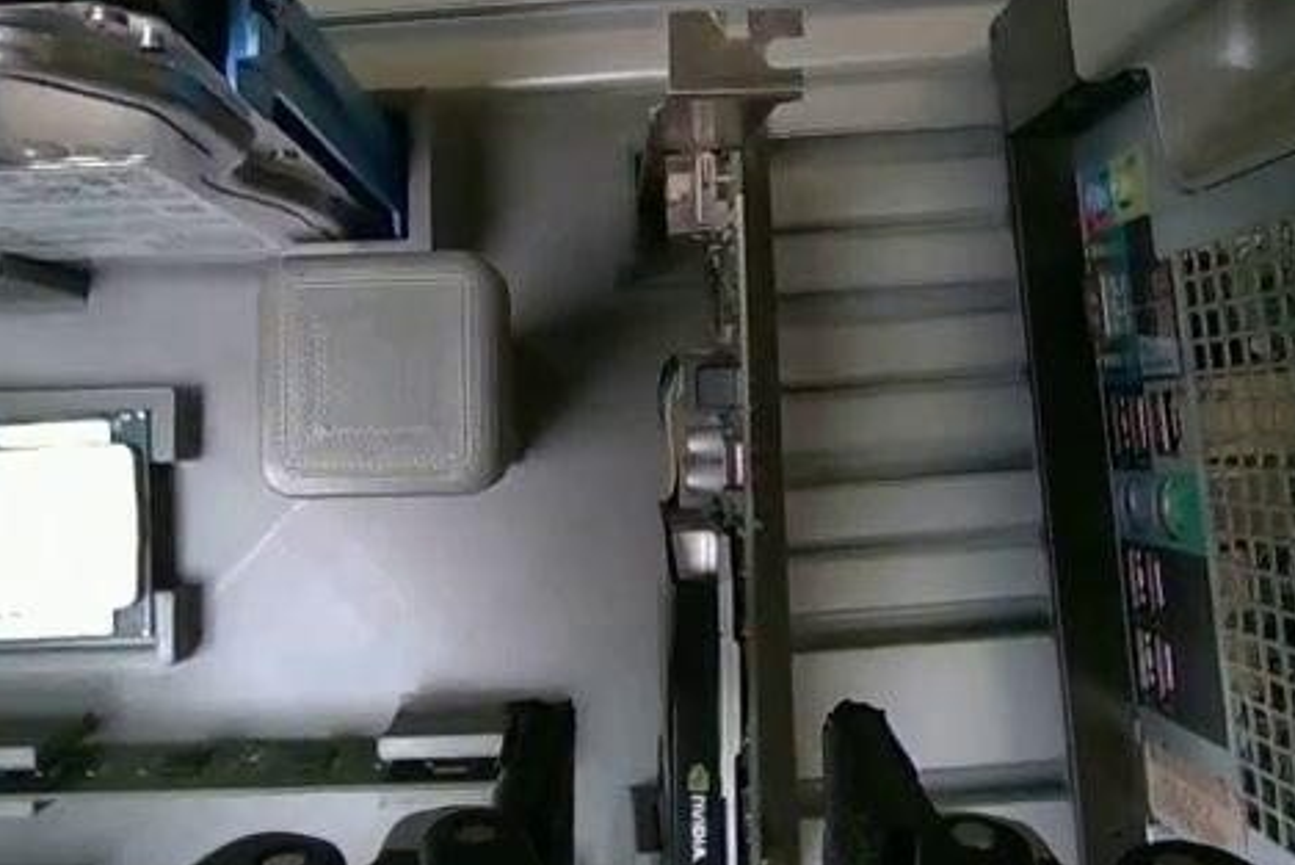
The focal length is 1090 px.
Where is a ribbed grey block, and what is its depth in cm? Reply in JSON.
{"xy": [382, 368], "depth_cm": 12.6}
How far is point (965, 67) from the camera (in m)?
0.277
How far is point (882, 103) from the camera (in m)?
0.278
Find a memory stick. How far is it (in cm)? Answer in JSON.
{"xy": [200, 761], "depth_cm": 24.3}
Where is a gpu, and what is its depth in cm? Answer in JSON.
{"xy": [713, 565], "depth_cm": 18.9}
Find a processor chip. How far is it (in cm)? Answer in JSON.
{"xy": [53, 531], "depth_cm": 24.6}
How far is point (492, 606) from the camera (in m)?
0.261
